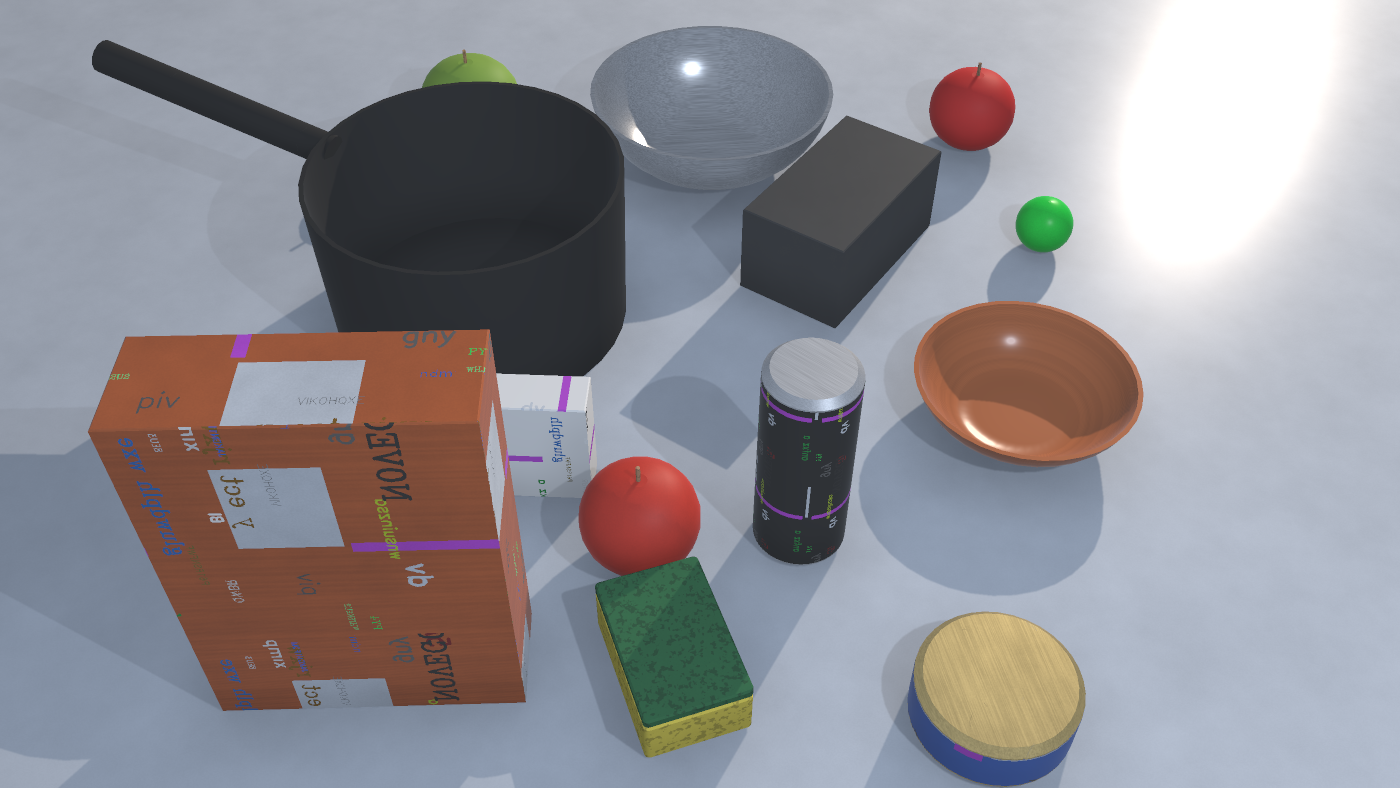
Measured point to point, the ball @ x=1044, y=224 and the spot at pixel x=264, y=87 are 25 inches apart.
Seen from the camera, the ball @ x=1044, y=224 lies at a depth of 36 inches.
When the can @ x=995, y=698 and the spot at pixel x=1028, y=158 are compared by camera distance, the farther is the spot at pixel x=1028, y=158.
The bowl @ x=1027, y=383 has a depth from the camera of 33 inches.
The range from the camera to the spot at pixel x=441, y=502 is 22 inches.
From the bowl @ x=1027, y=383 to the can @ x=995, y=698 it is 10 inches.
